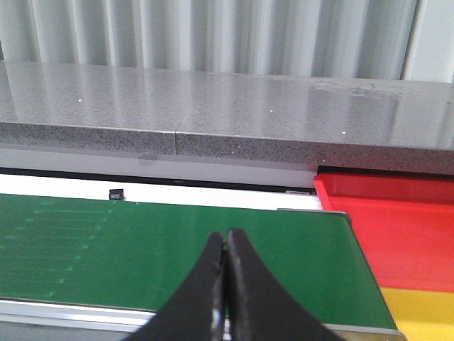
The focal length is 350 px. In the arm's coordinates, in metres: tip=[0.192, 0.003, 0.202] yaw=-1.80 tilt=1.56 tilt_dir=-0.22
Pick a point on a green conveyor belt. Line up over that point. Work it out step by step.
Green conveyor belt: at (82, 251)
Going straight down, the gripper lands: below the picture
Error right in the picture ≈ -0.132 m
Error up in the picture ≈ 0.163 m
Picture right, in the arm's axes = (cos(yaw), sin(yaw)) = (cos(-1.80), sin(-1.80)) = (-0.227, -0.974)
Picture up, in the arm's axes = (-sin(yaw), cos(yaw)) = (0.974, -0.227)
Move = error right × picture right + error up × picture up = -0.132 × (-0.227, -0.974) + 0.163 × (0.974, -0.227) = (0.189, 0.092) m
New position = tip + move = (0.192, 0.003) + (0.189, 0.092) = (0.381, 0.095) m
Length of the move = √(0.189² + 0.092²) = 0.210 m
Lined up before moving (within 0.02 m)? 0.210 ≥ 0.02, so no
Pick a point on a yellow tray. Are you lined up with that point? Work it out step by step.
Yellow tray: at (423, 314)
Going straight down, the gripper lands: below the picture
Error right in the picture ≈ 0.181 m
Error up in the picture ≈ 0.165 m
Picture right, in the arm's axes = (cos(yaw), sin(yaw)) = (cos(-1.80), sin(-1.80)) = (-0.227, -0.974)
Picture up, in the arm's axes = (-sin(yaw), cos(yaw)) = (0.974, -0.227)
Move = error right × picture right + error up × picture up = 0.181 × (-0.227, -0.974) + 0.165 × (0.974, -0.227) = (0.120, -0.214) m
New position = tip + move = (0.192, 0.003) + (0.120, -0.214) = (0.312, -0.211) m
Length of the move = √(0.120² + (-0.214)²) = 0.245 m
Lined up (within 0.02 m)? 0.245 ≥ 0.02, so no
